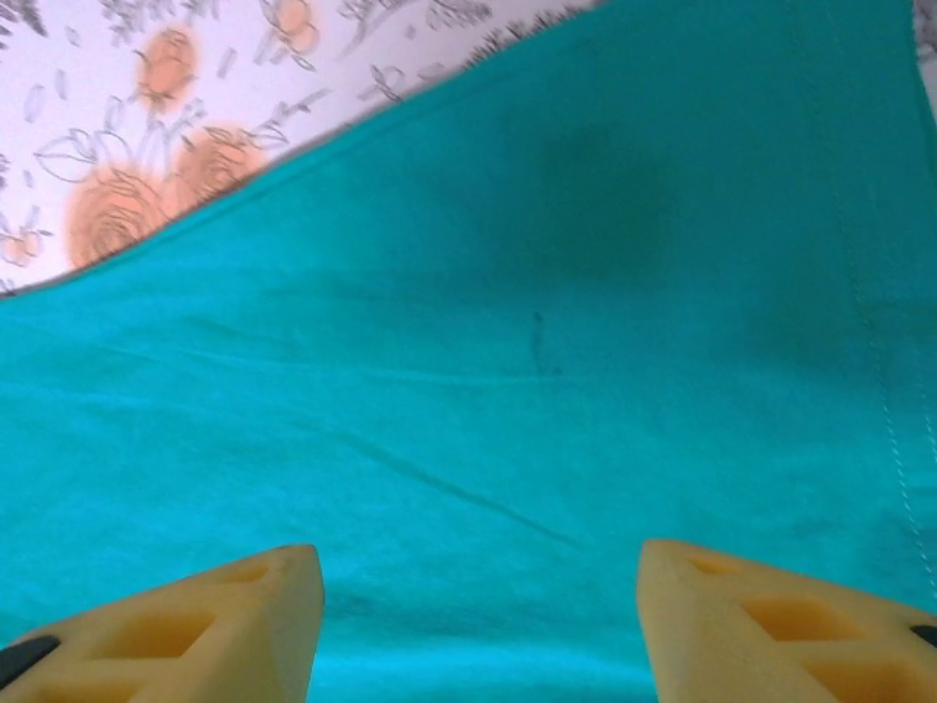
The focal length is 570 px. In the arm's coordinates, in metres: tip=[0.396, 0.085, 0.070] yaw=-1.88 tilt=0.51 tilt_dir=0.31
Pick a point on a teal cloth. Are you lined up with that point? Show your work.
Teal cloth: pixel (600, 300)
Where the gripper would land: (544, 483)
Offset right in the image: about 0.015 m
Offset up in the image: about 0.046 m
Image right, in the arm's axes = (cos(yaw), sin(yaw)) = (cos(-1.88), sin(-1.88)) = (-0.304, -0.953)
Image up, in the arm's axes = (-sin(yaw), cos(yaw)) = (0.953, -0.304)
Move = offset right * image right + offset up * image up = 0.015 * (-0.304, -0.953) + 0.046 * (0.953, -0.304) = (0.039, -0.028) m
New position = tip + move = (0.396, 0.085) + (0.039, -0.028) = (0.435, 0.057) m
Distance to move = sqrt(0.039^2 + (-0.028)^2) = 0.048 m
Lined up (within 0.02 m)? 0.048 >= 0.02, so no
